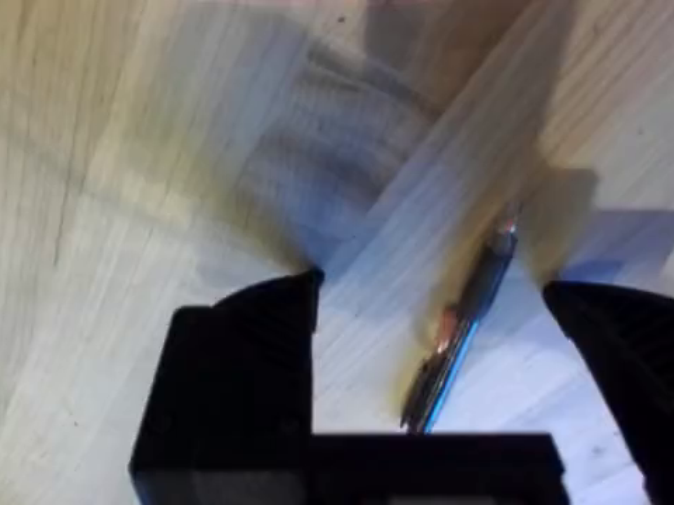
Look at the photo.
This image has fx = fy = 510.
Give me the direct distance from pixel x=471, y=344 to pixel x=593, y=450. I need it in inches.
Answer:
About 4.7in.
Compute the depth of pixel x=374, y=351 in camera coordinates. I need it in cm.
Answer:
About 23.1cm.
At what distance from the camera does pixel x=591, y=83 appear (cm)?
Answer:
About 15.9cm.
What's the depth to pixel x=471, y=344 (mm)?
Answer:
About 229mm.
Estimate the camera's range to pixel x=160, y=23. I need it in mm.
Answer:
About 146mm.
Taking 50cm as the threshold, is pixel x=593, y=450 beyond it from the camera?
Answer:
No.
